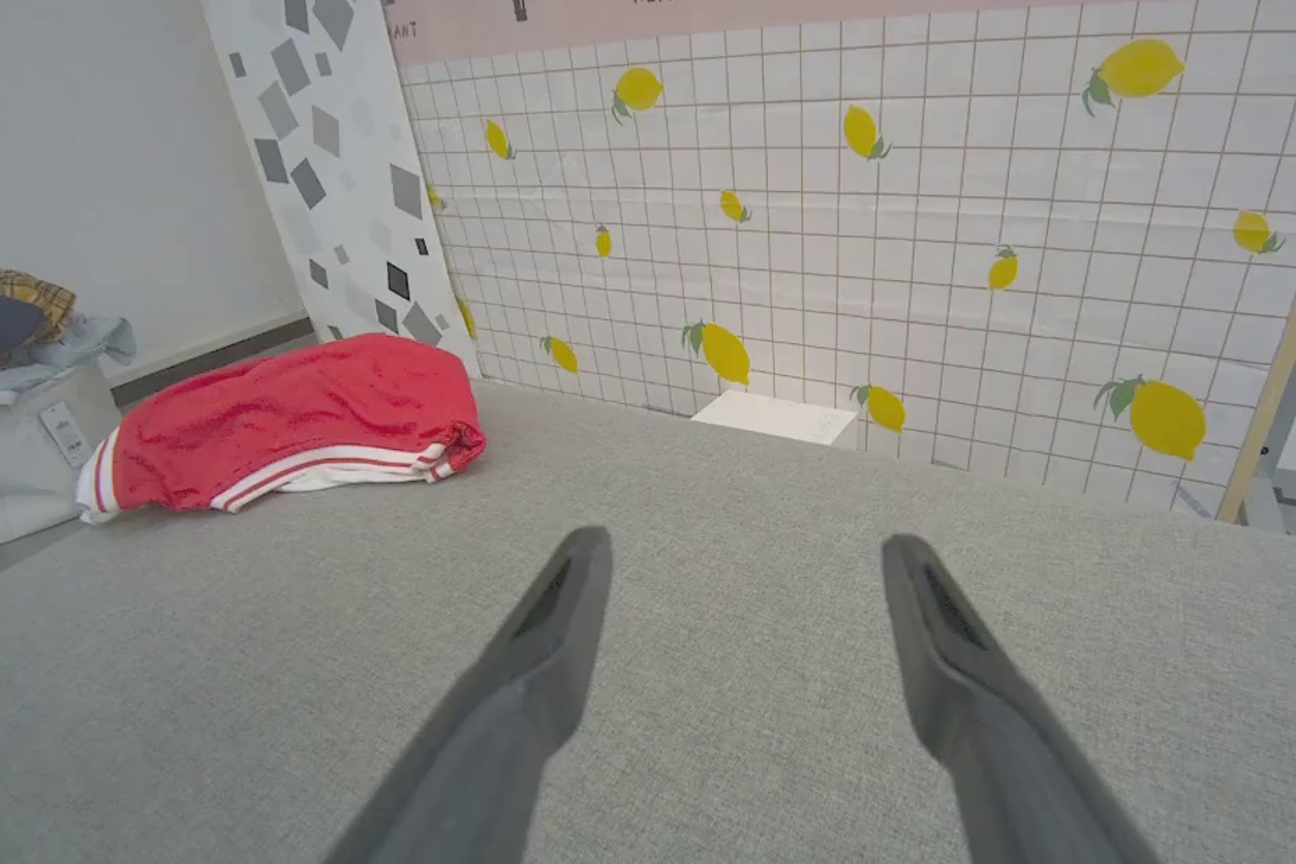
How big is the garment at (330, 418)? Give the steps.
Real size ≈ 23.2 cm
Edges: (92, 455), (471, 397)
Apparent size = √((471 − 92)² + (455 − 397)²) = 383 px
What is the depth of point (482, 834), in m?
0.07
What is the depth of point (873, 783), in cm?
23.5
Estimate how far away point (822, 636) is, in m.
0.30
